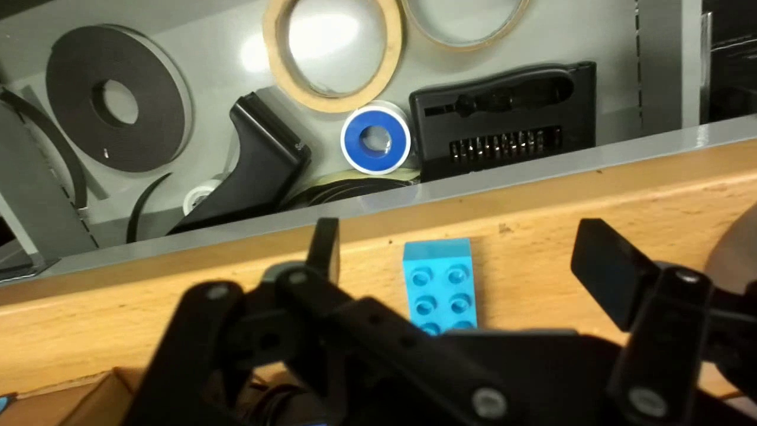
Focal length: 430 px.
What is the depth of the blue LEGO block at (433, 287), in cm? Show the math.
Real size ~ 3.4 cm
Opposite edges: (406, 290), (474, 283)
Size in pixels = sqrt((474 - 406)**2 + (290 - 283)**2) = 68 px
Distance = focal length * real size / size in pixels = 430 * 3.4 / 68 = 21.5 cm
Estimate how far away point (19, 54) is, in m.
0.365
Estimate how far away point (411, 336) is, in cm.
8.5
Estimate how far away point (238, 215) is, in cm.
35.5
